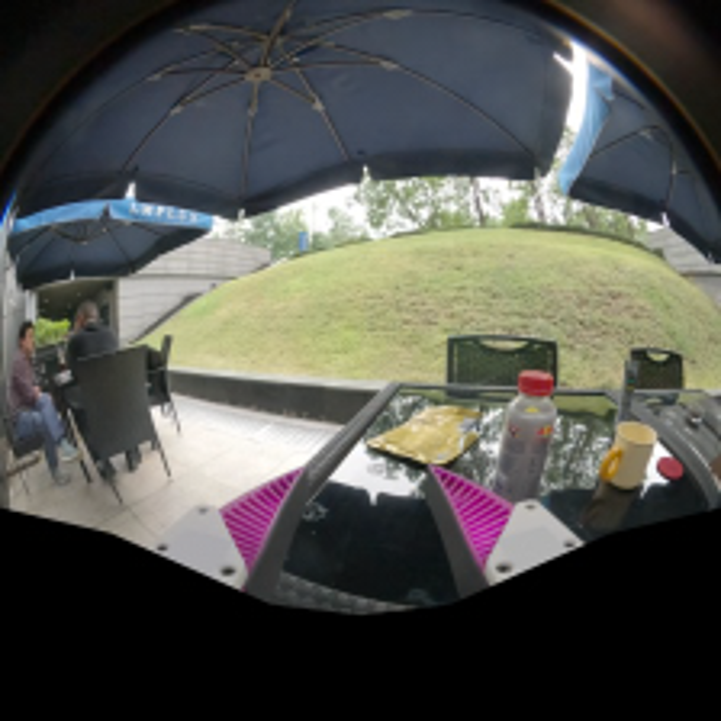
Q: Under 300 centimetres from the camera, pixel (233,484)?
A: yes
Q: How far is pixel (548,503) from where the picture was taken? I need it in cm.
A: roughly 27.0 centimetres
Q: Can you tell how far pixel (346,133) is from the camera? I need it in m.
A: roughly 1.402 metres
